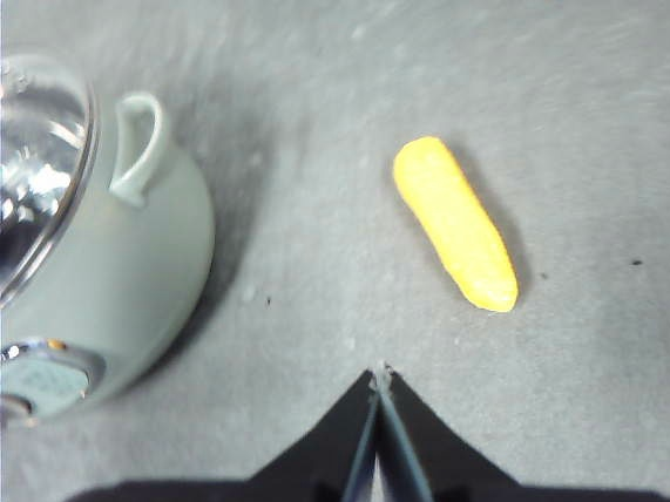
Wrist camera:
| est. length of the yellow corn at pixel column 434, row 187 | 13 cm |
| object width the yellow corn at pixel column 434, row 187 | 4 cm |
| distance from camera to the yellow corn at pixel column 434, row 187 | 34 cm |
